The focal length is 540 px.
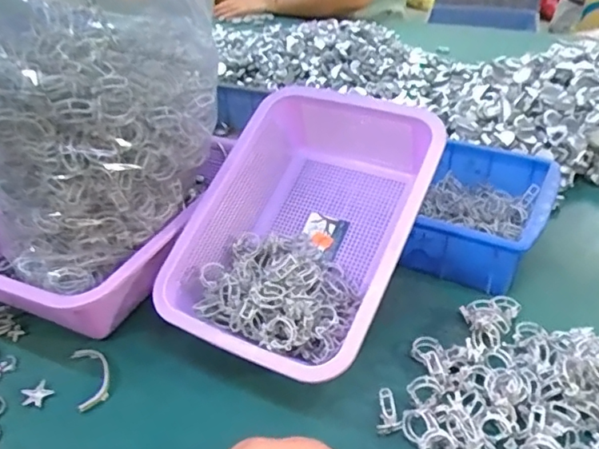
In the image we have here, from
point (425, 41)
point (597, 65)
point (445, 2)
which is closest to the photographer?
point (597, 65)

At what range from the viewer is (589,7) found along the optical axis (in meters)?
2.352

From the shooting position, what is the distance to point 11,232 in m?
0.482

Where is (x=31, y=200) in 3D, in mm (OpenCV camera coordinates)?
(-225, -21, 452)

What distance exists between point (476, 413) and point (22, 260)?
0.401 metres

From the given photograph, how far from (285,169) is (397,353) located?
221mm

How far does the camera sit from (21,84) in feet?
1.235

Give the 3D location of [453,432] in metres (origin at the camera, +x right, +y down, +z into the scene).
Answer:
(0.113, 0.153, 0.396)

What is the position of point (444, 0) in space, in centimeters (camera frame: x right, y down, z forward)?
(70.2, -108.7, 260.7)

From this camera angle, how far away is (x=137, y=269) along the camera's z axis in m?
0.465

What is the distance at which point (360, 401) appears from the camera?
1.430 feet

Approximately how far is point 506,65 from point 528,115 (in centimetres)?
12.8

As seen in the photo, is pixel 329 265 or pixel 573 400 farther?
pixel 329 265

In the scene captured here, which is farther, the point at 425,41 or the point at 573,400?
the point at 425,41

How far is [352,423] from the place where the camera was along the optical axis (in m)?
0.420

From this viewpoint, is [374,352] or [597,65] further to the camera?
[597,65]

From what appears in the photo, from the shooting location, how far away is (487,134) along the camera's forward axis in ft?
2.367

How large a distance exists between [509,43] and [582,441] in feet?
3.335

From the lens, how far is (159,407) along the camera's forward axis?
443 millimetres

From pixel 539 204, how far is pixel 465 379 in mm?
208

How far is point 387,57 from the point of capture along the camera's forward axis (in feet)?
3.062

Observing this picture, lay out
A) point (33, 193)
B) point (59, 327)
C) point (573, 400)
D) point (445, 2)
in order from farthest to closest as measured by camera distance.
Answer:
point (445, 2) → point (59, 327) → point (33, 193) → point (573, 400)

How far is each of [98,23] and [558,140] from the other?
1.852 feet
